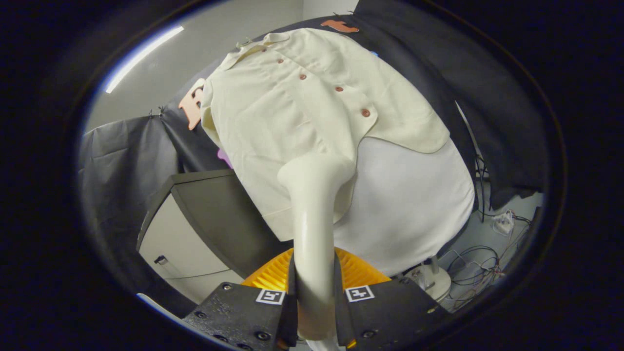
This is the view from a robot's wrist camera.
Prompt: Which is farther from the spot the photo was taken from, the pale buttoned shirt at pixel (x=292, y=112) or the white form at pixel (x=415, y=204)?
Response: the pale buttoned shirt

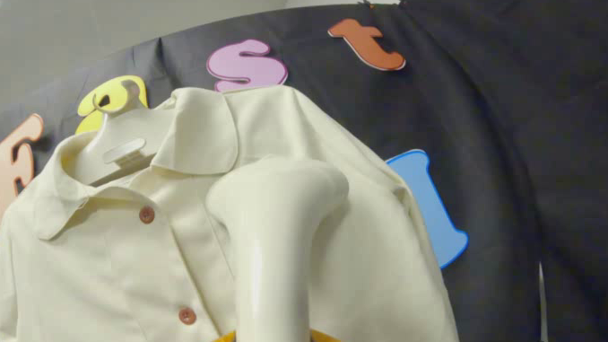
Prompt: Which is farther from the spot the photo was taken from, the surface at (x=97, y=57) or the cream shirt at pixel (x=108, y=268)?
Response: the surface at (x=97, y=57)

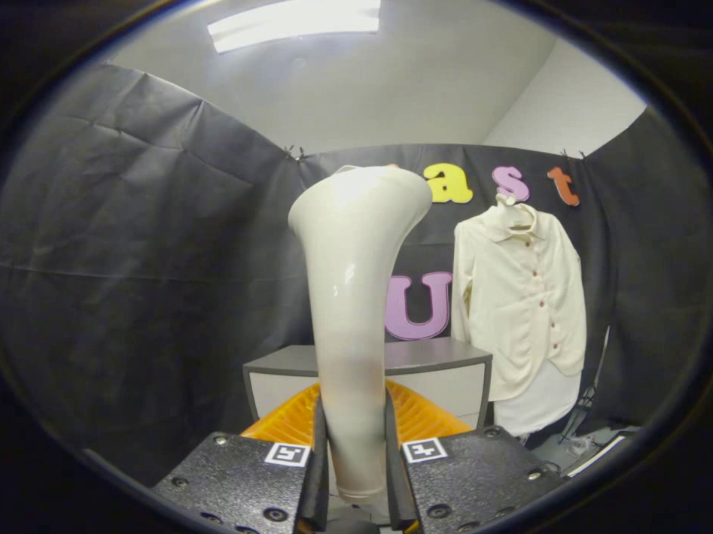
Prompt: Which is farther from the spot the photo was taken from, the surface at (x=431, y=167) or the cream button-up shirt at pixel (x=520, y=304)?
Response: the surface at (x=431, y=167)

